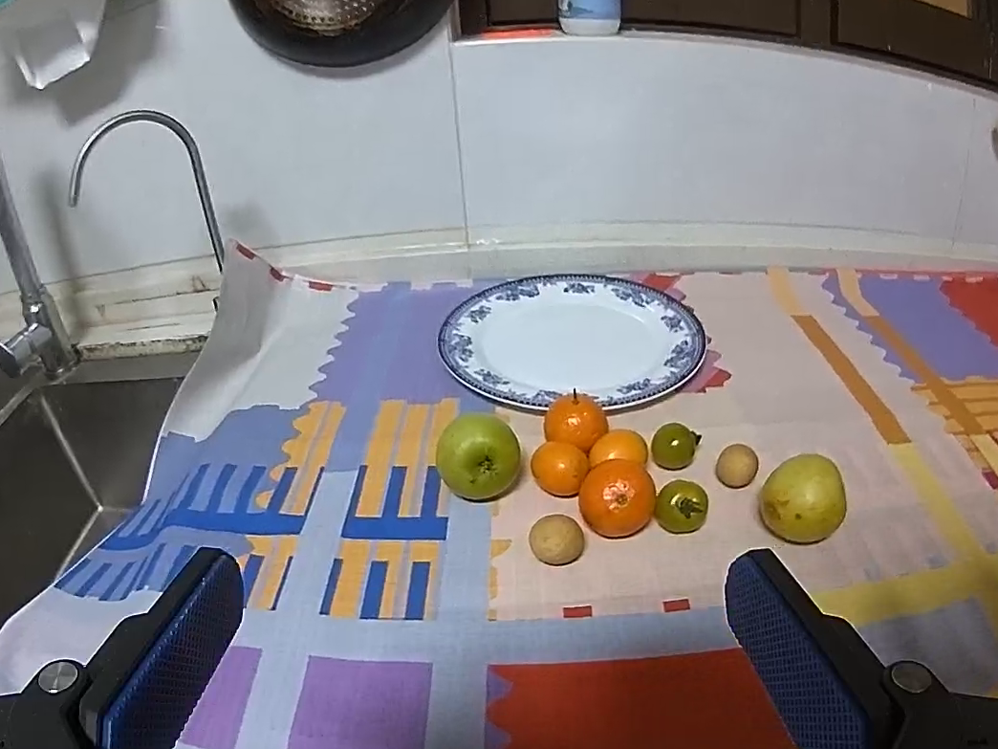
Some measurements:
(1) depth check: moving the patterned cloth @ (588,722) to the green apple @ (480,456), does it go closer to the camera or farther from it?
A. farther
B. closer
Solution: A
(2) Camera-relative depth: does the plate @ (574,340) move closer or farther to get to the tangerine @ (600,476)?
A. farther
B. closer
Solution: B
(3) Is the width of the tangerine @ (600,476) larger than 3 inches?
A. No
B. Yes
Solution: A
(4) Is the green apple @ (480,456) less broad than 1 inch?
A. Yes
B. No
Solution: B
